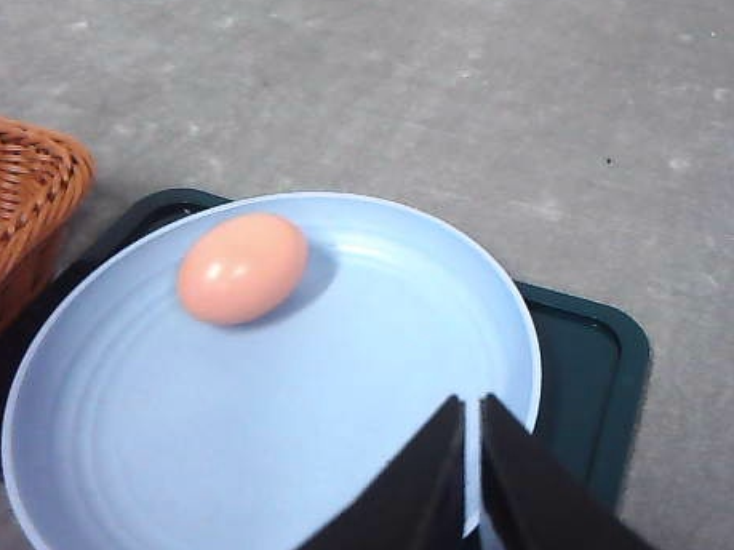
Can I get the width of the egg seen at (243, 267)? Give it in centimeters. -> Close to 5.8 centimeters.
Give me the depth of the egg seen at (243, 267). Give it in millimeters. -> Its depth is about 298 millimeters.
